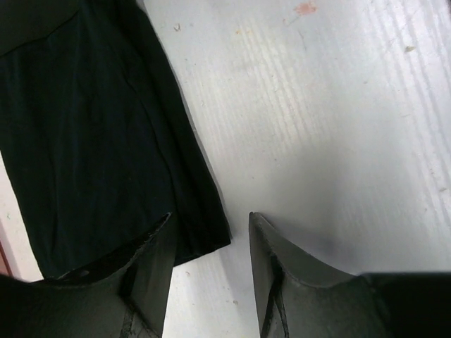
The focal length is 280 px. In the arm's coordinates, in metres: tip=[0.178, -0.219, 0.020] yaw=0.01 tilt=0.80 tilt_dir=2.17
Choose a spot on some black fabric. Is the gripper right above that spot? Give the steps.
Black fabric: pixel (102, 155)
Spot straight below the gripper: (226, 209)
Offset right in the image ≈ -0.093 m
Offset up in the image ≈ 0.026 m
Image right, in the arm's axes = (cos(yaw), sin(yaw)) = (cos(0.01), sin(0.01)) = (1.000, 0.010)
Image up, in the arm's axes = (-sin(yaw), cos(yaw)) = (-0.010, 1.000)
Move = offset right × image right + offset up × image up = -0.093 × (1.000, 0.010) + 0.026 × (-0.010, 1.000) = (-0.093, 0.025) m
Goal = tip + move = (0.178, -0.219) + (-0.093, 0.025) = (0.085, -0.194) m
Length of the move = √((-0.093)² + 0.025²) = 0.096 m
Lined up (within 0.02 m)? 0.096 ≥ 0.02, so no
